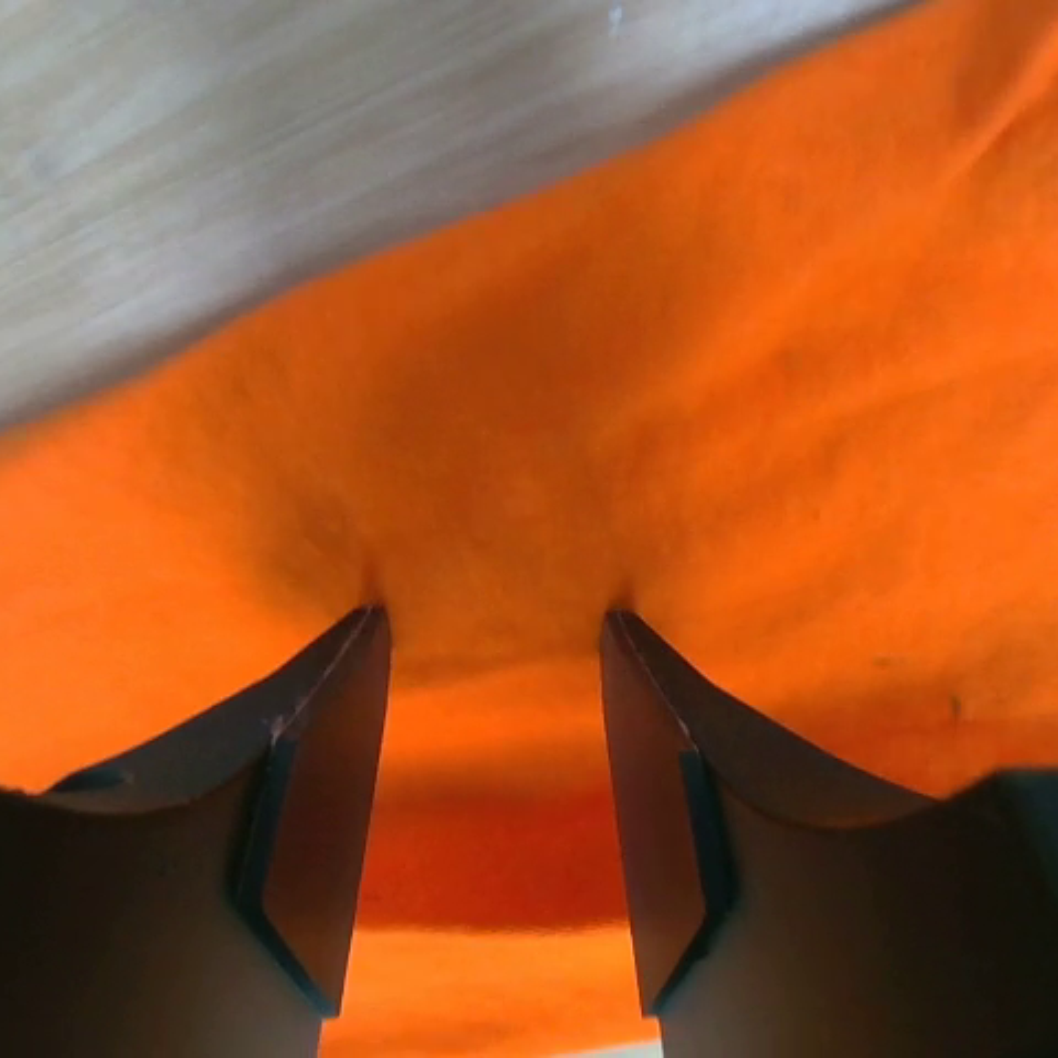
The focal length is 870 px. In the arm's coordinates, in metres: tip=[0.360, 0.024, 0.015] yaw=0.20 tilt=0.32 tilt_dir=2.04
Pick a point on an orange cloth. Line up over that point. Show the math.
Orange cloth: pixel (827, 384)
Where the gripper would land: (490, 628)
Error right in the image ≈ 0.048 m
Error up in the image ≈ 0.046 m
Image right, in the arm's axes = (cos(yaw), sin(yaw)) = (cos(0.20), sin(0.20)) = (0.980, 0.199)
Image up, in the arm's axes = (-sin(yaw), cos(yaw)) = (-0.199, 0.980)
Move = error right * image right + error up * image up = 0.048 * (0.980, 0.199) + 0.046 * (-0.199, 0.980) = (0.038, 0.055) m
Goal = tip + move = (0.360, 0.024) + (0.038, 0.055) = (0.398, 0.079) m
Length of the move = sqrt(0.038^2 + 0.055^2) = 0.067 m
Lined up before moving (within 0.02 m)? 0.067 >= 0.02, so no
